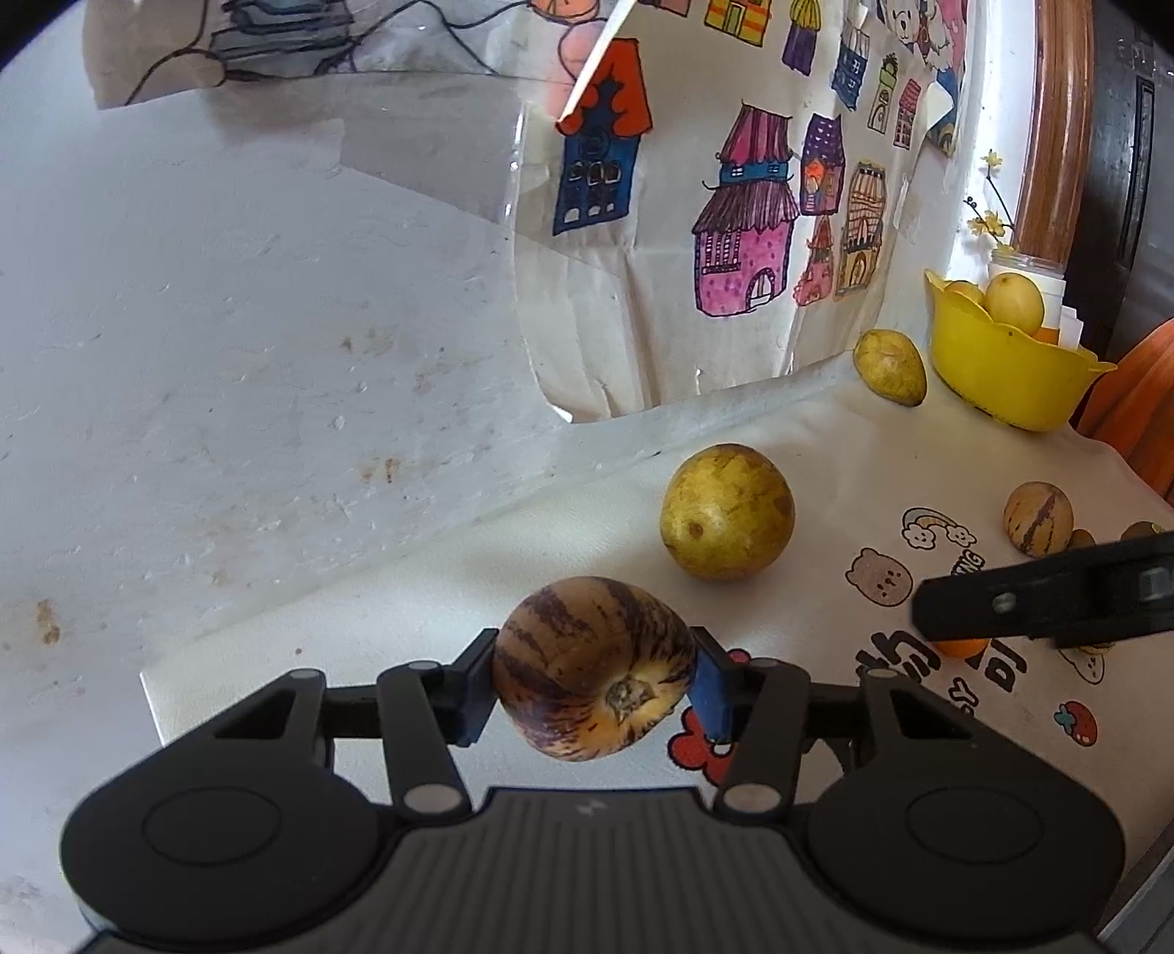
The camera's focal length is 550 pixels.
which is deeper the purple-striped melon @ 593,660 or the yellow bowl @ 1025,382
the yellow bowl
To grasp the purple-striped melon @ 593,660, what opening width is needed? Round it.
roughly 5 cm
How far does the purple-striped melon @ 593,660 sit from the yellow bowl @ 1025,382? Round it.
roughly 47 cm
